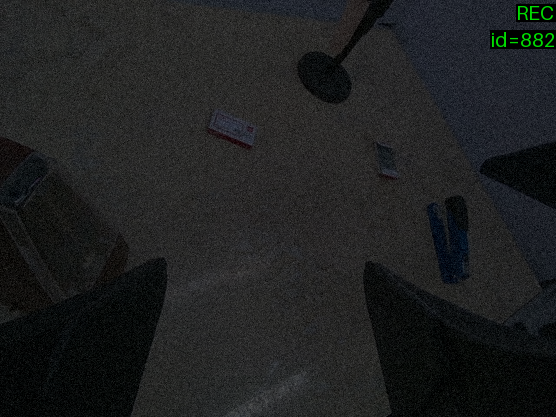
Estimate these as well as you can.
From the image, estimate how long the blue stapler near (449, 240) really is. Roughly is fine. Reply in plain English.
Physically, the blue stapler near (449, 240) is about 146 millimetres in length.
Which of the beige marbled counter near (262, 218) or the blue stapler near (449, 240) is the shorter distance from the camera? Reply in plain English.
Of the beige marbled counter near (262, 218) and the blue stapler near (449, 240), nearest the camera position is the beige marbled counter.
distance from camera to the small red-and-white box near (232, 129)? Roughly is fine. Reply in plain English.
The z-distance from the camera to the small red-and-white box near (232, 129) is 493 millimetres.
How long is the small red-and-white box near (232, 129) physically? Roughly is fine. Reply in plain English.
The longest visible dimension of the small red-and-white box near (232, 129) is 68 millimetres.
